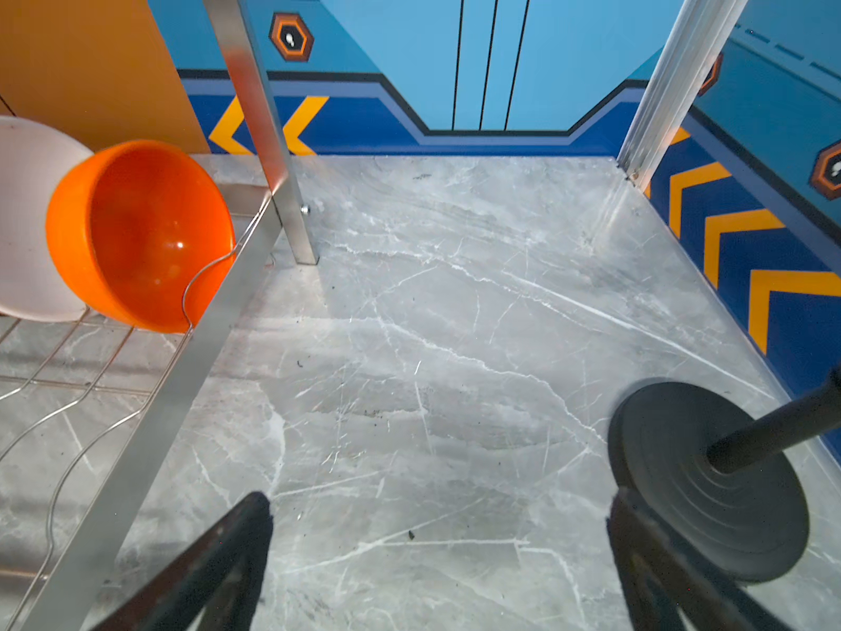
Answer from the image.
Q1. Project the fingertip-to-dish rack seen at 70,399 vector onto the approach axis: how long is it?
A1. 13.0 cm

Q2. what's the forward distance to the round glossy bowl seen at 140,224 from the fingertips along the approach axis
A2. 18.5 cm

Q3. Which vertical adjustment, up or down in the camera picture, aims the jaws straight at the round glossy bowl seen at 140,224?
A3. Up

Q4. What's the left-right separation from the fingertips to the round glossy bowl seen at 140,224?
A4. 21.5 cm to the left

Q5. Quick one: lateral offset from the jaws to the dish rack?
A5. 26.0 cm to the left

